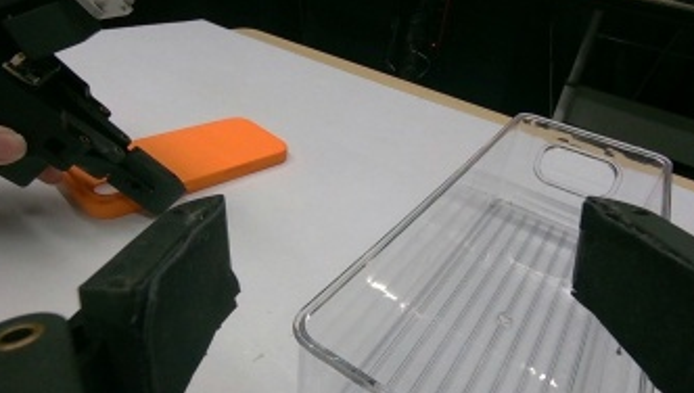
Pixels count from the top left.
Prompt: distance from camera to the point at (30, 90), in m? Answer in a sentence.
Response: The point at (30, 90) sits about 0.220 meters away.

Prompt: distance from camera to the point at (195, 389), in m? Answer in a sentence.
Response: The point at (195, 389) sits about 0.197 meters away.

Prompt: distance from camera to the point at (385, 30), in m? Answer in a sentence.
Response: The point at (385, 30) sits about 1.661 meters away.

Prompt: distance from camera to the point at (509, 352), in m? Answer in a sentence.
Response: The point at (509, 352) sits about 0.230 meters away.

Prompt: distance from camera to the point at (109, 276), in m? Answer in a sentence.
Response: The point at (109, 276) sits about 0.067 meters away.

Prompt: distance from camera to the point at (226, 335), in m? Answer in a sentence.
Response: The point at (226, 335) sits about 0.222 meters away.

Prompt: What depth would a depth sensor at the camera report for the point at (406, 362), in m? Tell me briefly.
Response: 0.219 meters, roughly.

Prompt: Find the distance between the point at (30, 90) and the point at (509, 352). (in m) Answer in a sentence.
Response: My estimate is 0.268 meters.

